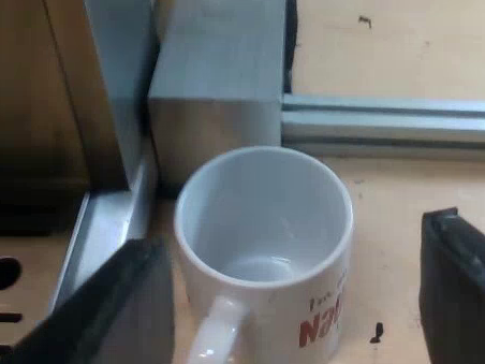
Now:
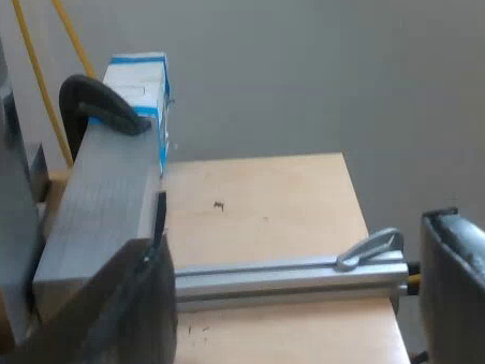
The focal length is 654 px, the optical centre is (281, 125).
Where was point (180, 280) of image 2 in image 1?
[328, 115]
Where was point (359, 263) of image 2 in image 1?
out of view
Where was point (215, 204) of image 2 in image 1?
[359, 19]
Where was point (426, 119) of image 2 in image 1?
out of view
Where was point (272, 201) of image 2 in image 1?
[435, 22]
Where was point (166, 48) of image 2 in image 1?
out of view
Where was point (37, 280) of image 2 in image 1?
[153, 96]
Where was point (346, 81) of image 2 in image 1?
out of view
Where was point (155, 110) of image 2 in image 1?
out of view
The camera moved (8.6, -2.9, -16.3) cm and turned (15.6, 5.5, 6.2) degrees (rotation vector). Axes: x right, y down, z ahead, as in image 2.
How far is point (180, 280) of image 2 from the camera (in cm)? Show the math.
Match in image 1: (328, 115)
Lens distortion: small
Corrected for the turn = (328, 115) rotated by (-15.6, -5.5, -6.2) degrees = (274, 295)
Shift in x = 274 - 180 = 94 px
Pixels from centre = 274 - 281 = -7 px
Depth = (focal length * move right - pixels from centre * move ahead) / shift = (654 * 8.6 - (-7) * (-16.3)) / 94 = (5624.4 - 114.1) / 94 = 5510.3 / 94 = 58.6 cm
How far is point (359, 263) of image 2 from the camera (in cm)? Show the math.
Match in image 1: out of view, so can't triangulate
Estimated depth ≈ 60.2 cm
